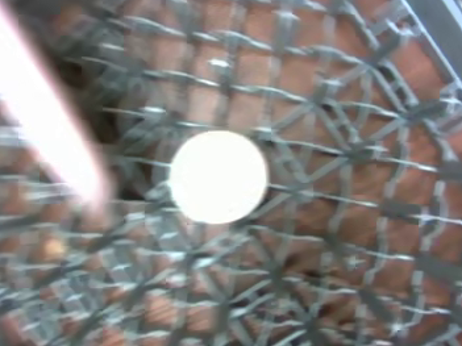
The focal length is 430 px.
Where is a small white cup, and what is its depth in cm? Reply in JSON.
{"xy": [217, 176], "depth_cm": 26.4}
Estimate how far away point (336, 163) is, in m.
0.351
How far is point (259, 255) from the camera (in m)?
0.370
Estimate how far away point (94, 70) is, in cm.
37.0
